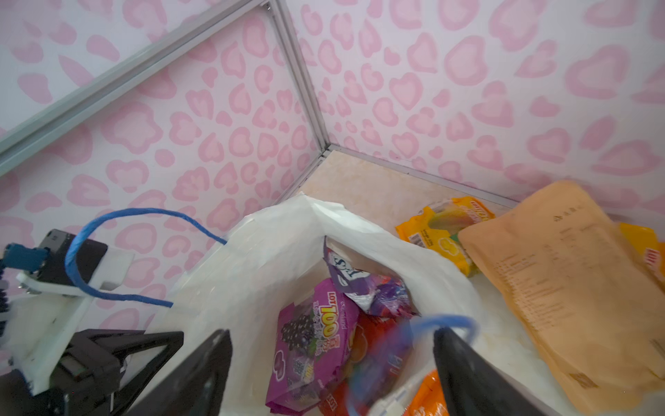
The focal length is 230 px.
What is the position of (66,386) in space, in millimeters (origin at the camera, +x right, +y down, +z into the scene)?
(-168, 105, 147)

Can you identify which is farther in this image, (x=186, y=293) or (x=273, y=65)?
(x=273, y=65)

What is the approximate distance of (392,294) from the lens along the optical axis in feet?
1.047

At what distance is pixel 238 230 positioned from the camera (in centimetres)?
27.9

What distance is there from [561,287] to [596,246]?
0.064 meters

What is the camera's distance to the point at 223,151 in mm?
569

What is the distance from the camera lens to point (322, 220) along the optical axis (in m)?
0.313

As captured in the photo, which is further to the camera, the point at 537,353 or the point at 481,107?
the point at 481,107

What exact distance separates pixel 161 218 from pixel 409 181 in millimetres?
585

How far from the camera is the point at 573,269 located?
0.312 metres

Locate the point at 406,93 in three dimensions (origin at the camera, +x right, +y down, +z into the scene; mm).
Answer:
(159, -228, 489)

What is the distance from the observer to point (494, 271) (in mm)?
362

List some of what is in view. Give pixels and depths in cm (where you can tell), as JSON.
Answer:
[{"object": "blurred blue cord handle", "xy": [442, 321]}, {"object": "yellow packet", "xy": [439, 231], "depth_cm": 42.5}, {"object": "tan pouch", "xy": [576, 288], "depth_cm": 30.8}]

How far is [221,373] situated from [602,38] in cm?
48.5

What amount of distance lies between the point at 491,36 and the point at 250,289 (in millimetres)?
486

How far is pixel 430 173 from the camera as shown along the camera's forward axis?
59.9cm

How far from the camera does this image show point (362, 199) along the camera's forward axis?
1.953ft

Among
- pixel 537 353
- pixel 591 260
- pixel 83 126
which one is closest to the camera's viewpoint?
pixel 591 260
